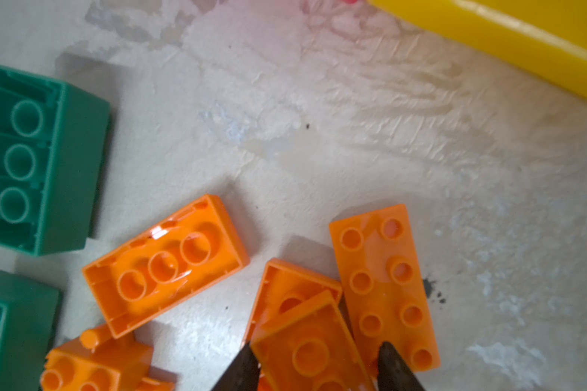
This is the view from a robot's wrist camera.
Is a rightward move in the image the correct choice for getting from the green brick at (45, 122) to the orange brick at (189, 252)?
yes

For the slowest grab of the orange brick at (189, 252), should the gripper parked at the right or left edge of the picture be used?
right

Suppose the image is mirrored top-to-bottom; is the orange brick at (189, 252) then positioned lower in it than the green brick at (45, 122)?
no

